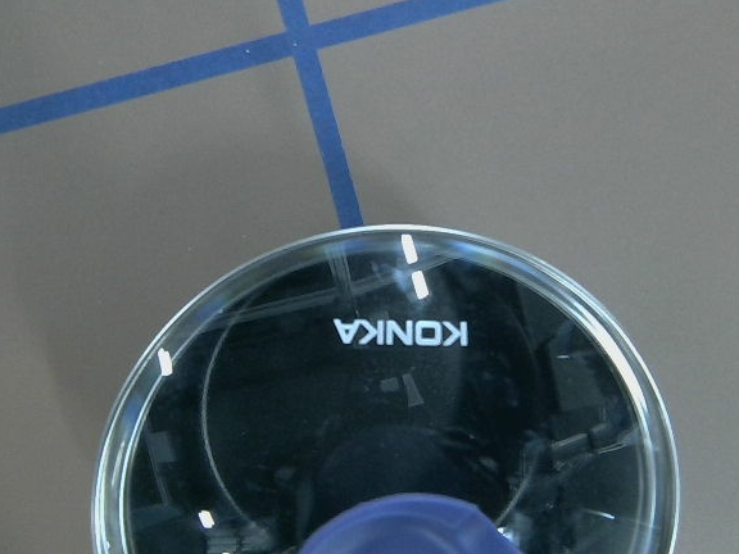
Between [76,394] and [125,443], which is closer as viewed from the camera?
[125,443]

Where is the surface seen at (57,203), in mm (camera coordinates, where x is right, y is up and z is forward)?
(-131, 31, 250)

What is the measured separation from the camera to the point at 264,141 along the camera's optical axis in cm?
25.2

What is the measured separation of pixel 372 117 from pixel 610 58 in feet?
0.349

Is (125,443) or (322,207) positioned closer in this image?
(125,443)

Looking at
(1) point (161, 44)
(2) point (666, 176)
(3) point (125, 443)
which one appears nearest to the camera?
(3) point (125, 443)

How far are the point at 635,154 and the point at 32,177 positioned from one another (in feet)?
0.850

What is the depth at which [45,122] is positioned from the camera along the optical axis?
246 millimetres

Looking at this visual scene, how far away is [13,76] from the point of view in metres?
0.242

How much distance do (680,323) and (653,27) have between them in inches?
5.22

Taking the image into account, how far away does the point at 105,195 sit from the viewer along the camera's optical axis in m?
0.251

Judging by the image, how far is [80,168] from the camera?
0.816 ft

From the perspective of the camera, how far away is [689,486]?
0.931 ft

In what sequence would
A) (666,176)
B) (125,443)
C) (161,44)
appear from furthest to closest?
(666,176) → (161,44) → (125,443)

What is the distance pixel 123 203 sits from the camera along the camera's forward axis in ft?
0.826

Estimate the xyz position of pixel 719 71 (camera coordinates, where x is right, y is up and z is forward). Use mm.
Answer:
(154, 91, 260)

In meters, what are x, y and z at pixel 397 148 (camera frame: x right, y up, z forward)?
(0.012, 0.056, 0.256)

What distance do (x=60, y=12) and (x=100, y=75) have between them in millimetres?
29

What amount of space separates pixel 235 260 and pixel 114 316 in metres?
0.057

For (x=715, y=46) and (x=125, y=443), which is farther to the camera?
(x=715, y=46)

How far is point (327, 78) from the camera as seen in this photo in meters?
0.250

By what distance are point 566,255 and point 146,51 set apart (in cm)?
19.9

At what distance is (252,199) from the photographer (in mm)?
255
